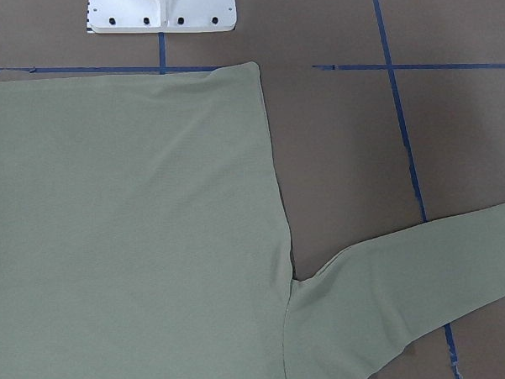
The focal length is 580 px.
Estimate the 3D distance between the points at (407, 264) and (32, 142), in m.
0.611
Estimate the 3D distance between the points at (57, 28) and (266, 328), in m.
0.632
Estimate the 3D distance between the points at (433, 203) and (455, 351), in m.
0.233
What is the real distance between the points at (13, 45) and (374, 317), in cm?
74.6
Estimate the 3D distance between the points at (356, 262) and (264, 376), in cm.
22.0
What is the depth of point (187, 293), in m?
0.832
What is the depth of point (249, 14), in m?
1.059
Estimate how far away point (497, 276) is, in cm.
85.9
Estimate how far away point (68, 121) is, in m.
0.939
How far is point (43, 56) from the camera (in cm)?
100.6
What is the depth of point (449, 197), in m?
0.922
